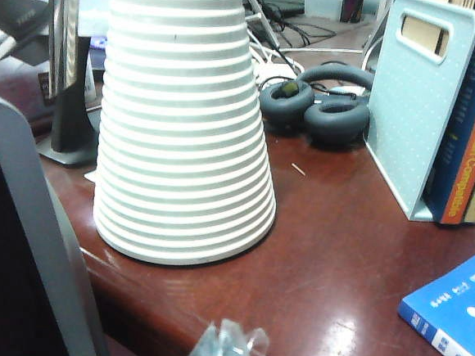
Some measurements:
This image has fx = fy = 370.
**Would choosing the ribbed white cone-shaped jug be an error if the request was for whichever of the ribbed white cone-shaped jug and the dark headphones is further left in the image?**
no

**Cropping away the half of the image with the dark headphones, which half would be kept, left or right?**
left

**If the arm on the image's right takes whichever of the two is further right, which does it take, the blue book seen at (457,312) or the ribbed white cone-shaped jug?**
the blue book

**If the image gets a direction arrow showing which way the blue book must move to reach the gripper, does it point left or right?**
left

